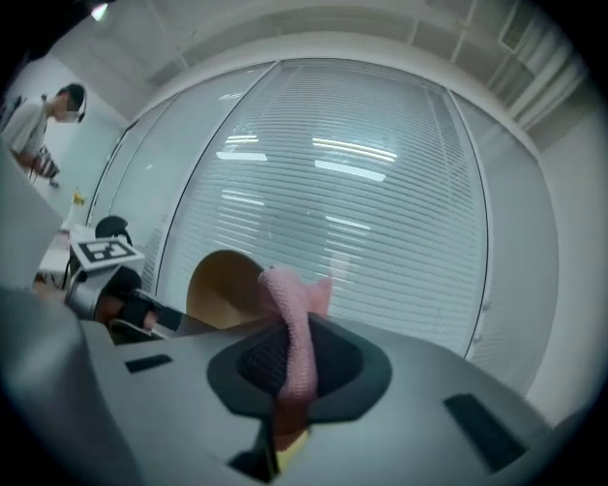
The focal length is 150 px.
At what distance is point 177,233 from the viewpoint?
0.427 meters

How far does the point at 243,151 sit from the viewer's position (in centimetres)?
43.7

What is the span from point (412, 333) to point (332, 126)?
2.144 ft

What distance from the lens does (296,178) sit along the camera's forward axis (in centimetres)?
39.2

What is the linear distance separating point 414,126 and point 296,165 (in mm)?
467

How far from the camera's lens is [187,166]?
46.1 centimetres

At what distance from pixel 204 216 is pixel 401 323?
64.2cm

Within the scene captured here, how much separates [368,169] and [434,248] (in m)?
0.277

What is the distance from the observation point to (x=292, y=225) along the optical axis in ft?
1.229

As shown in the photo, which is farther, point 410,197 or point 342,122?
point 342,122

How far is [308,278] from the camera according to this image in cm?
35.0

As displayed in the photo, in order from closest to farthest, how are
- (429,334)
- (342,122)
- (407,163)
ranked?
(429,334), (407,163), (342,122)

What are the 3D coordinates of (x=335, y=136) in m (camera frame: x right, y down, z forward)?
(0.100, -0.340, 0.399)

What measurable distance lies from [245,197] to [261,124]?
0.316m

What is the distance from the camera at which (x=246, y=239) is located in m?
0.386

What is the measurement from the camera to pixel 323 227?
0.362m

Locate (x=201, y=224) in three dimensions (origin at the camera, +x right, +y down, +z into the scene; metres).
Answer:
(-0.331, -0.061, 0.416)

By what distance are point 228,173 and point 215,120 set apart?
1.212 feet

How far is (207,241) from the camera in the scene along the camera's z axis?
40.4 centimetres

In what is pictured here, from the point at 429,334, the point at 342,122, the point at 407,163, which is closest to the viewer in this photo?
the point at 429,334

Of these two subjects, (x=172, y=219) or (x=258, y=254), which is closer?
(x=258, y=254)

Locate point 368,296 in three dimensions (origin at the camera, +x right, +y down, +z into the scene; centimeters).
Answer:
(15.3, 12.8, 32.0)

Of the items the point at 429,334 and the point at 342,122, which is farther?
the point at 342,122
